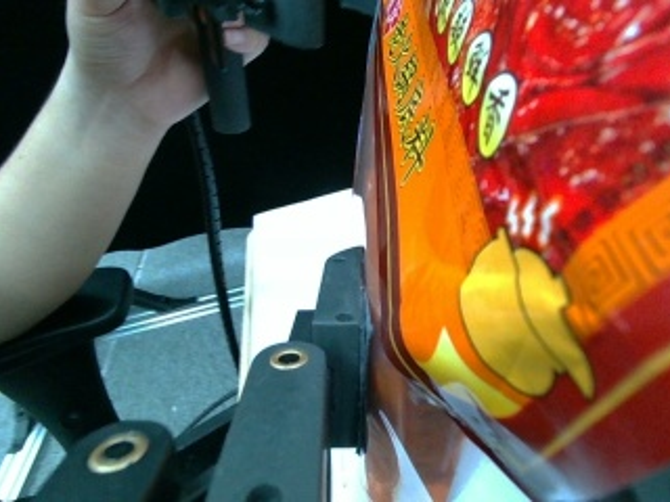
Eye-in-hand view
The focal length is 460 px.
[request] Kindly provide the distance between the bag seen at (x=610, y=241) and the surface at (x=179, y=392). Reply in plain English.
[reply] Estimated: 129.4 cm.
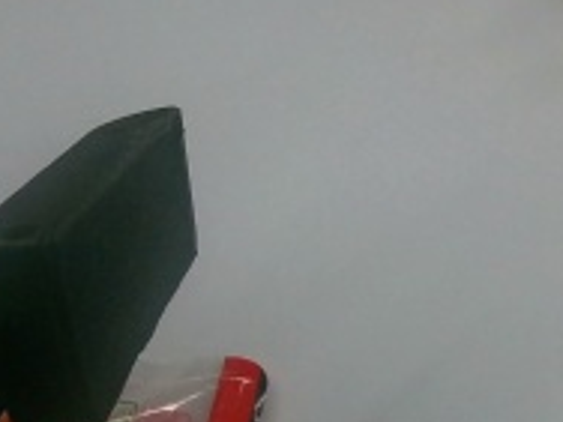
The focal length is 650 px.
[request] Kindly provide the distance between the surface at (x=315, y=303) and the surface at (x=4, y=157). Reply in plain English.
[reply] Estimated: 13.7 cm.
